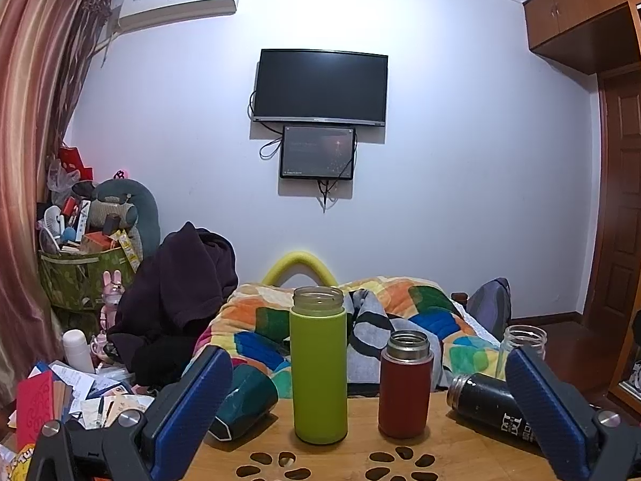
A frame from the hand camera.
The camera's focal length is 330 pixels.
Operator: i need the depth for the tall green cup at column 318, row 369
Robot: 32.7 cm.
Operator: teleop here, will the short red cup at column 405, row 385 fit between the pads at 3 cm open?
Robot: Nope.
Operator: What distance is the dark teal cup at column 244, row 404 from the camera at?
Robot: 33.0 cm.
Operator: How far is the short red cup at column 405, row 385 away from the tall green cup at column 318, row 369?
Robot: 9.8 cm.
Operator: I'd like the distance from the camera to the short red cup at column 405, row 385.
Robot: 34.3 cm.
